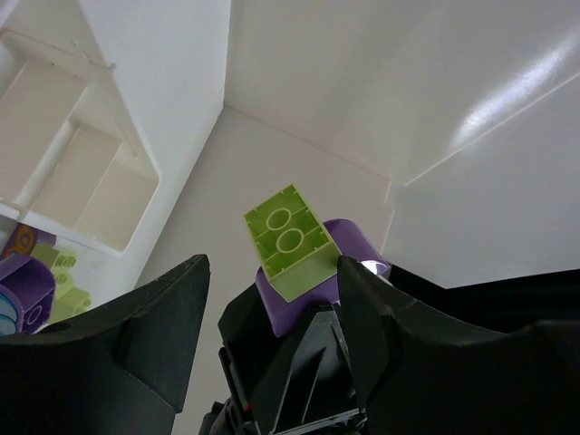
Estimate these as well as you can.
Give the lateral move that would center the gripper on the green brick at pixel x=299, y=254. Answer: Right by 0.009 metres.
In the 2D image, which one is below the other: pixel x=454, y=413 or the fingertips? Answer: Pixel x=454, y=413.
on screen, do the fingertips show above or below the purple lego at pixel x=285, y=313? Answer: Above.
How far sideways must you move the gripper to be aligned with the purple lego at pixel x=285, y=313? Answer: Right by 0.003 metres.
